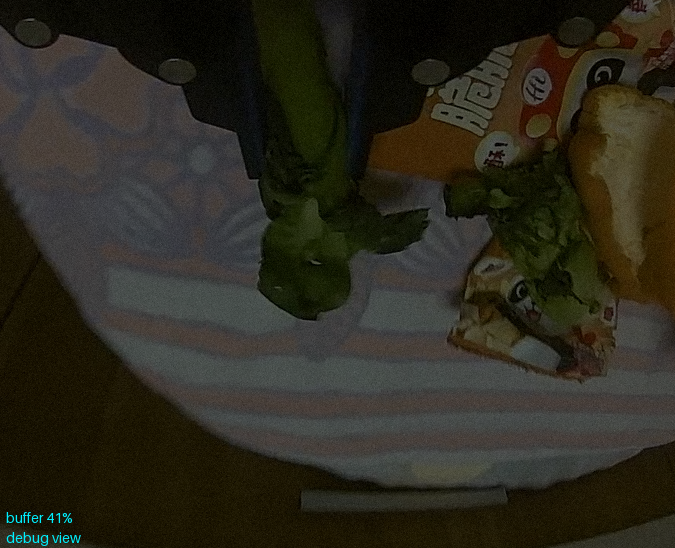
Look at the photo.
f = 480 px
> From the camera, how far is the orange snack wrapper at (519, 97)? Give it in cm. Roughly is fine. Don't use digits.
Eleven centimetres
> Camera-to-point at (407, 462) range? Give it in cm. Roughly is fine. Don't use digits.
Twenty-five centimetres
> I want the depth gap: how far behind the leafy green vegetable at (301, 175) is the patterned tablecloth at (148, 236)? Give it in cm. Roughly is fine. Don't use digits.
Four centimetres
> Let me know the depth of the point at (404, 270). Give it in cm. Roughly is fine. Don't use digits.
Seventeen centimetres
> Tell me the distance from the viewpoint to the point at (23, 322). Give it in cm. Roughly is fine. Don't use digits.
Thirty centimetres
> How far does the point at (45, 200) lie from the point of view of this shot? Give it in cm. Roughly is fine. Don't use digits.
Fourteen centimetres
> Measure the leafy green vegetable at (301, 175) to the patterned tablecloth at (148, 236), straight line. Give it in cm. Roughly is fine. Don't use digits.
Seven centimetres
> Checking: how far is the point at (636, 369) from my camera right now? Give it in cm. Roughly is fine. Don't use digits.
Twenty-three centimetres
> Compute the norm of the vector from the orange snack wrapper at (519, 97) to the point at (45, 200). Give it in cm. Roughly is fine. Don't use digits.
Fifteen centimetres
